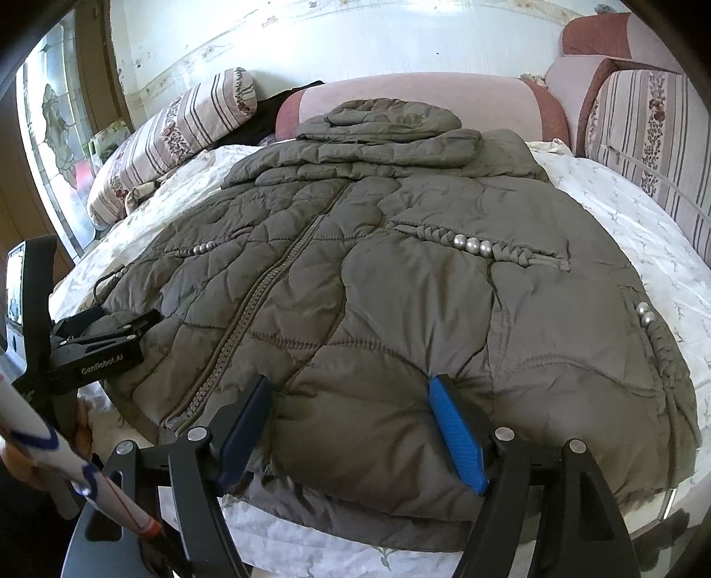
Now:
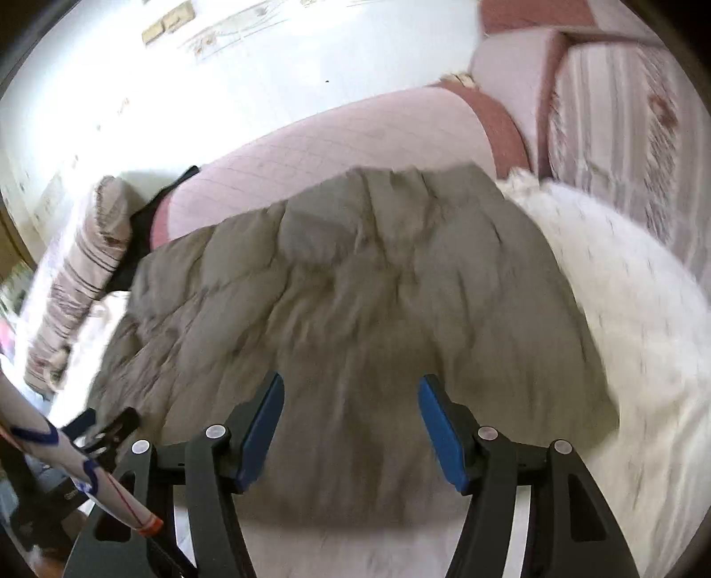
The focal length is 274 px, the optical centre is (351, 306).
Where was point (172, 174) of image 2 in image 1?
[298, 82]
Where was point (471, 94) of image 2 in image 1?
[539, 89]
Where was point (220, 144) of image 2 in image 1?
[345, 72]
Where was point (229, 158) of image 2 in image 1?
[358, 78]
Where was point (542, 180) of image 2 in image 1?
[577, 157]
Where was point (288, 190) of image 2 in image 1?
hidden
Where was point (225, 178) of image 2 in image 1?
[355, 87]
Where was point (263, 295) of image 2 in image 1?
[392, 115]
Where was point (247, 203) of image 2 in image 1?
hidden
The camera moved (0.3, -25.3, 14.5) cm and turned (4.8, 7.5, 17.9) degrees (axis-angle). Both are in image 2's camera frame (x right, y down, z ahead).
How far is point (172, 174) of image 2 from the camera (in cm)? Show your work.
Match in image 1: (298, 82)
Lens distortion: too large to triangulate
Estimated depth ~ 60.1 cm
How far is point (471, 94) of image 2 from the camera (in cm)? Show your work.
Match in image 1: (539, 89)
Lens distortion: too large to triangulate
Estimated depth ~ 39.7 cm
